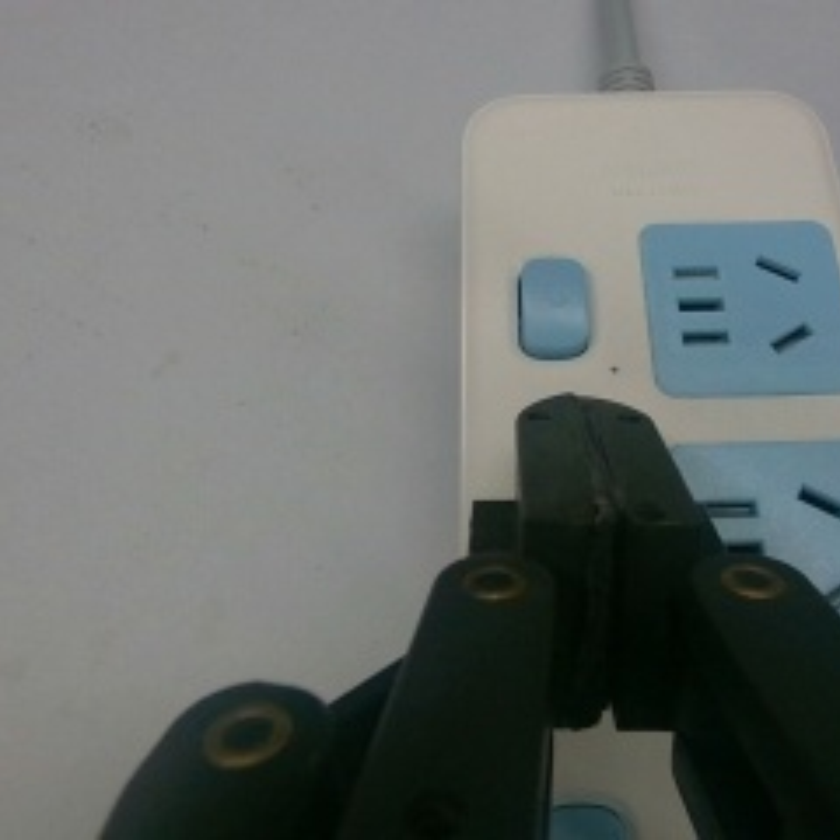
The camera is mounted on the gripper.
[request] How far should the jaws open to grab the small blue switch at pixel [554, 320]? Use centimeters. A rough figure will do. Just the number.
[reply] 1
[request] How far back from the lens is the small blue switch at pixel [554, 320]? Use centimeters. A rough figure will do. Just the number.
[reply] 13
